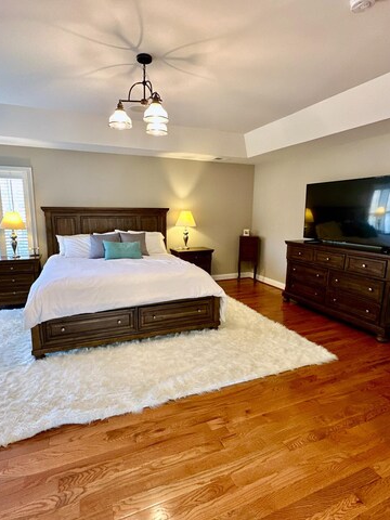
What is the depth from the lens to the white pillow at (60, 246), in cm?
436.7
